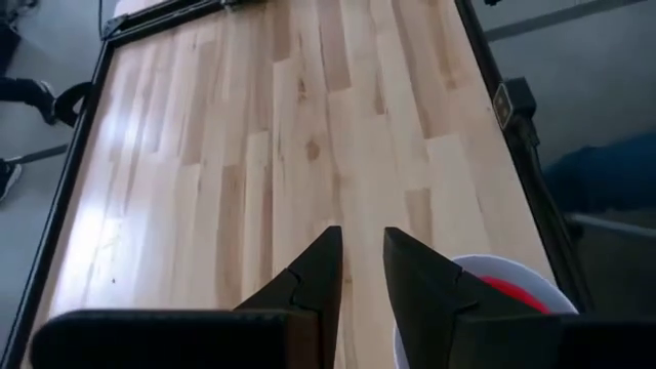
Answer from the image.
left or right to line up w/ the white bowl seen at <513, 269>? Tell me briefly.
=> Easy: right.
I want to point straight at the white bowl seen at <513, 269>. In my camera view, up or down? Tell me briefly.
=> Camera frame says down.
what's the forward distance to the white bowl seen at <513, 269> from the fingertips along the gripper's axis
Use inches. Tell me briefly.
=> Something like 6.6in.
